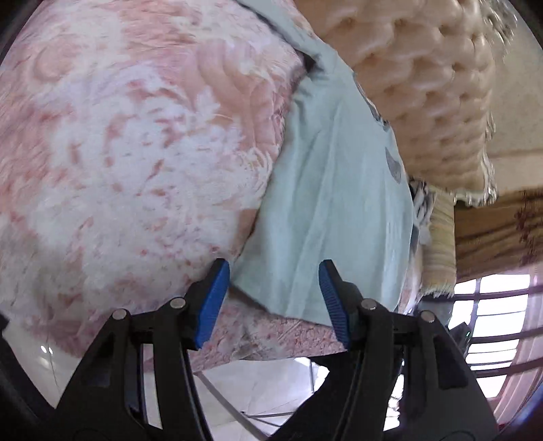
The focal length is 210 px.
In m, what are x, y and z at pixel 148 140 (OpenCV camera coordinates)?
(-0.064, -0.038, 0.089)

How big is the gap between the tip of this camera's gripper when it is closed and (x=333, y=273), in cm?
4.3

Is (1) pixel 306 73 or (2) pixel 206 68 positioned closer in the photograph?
(2) pixel 206 68

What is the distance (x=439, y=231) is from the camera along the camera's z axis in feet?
2.433

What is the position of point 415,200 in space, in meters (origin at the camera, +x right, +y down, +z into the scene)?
(0.536, -0.059, 0.661)

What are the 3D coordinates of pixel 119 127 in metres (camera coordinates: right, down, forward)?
(-0.075, -0.043, 0.075)

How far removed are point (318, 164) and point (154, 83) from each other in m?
0.150

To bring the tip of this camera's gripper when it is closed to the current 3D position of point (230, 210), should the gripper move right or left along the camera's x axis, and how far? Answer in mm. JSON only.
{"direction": "left", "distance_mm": 27}

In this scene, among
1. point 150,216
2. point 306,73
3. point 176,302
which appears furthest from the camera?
point 306,73

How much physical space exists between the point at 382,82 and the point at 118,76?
671mm

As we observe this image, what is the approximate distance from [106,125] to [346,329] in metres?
0.137

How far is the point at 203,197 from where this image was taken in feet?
0.382

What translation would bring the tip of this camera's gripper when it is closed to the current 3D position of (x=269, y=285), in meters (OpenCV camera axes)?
(-0.002, 0.011, 0.004)

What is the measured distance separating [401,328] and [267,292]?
0.292 feet

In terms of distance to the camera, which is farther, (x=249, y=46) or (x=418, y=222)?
(x=418, y=222)

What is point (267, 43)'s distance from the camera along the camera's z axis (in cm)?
16.6

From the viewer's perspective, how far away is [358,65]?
450 mm

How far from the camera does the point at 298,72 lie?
0.212 metres

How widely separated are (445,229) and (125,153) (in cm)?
112.6

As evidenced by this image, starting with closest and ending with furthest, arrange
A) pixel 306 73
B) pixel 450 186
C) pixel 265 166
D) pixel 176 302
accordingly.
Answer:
1. pixel 176 302
2. pixel 265 166
3. pixel 306 73
4. pixel 450 186

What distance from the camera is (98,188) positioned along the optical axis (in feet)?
0.232

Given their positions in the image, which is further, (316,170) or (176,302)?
(316,170)

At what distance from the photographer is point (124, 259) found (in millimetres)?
81

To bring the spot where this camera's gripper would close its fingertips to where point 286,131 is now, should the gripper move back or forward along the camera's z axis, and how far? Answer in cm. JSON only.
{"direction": "forward", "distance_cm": 4.7}

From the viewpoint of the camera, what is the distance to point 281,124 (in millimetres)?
175

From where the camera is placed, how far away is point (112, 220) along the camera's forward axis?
3.02 inches

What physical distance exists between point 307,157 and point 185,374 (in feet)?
0.586
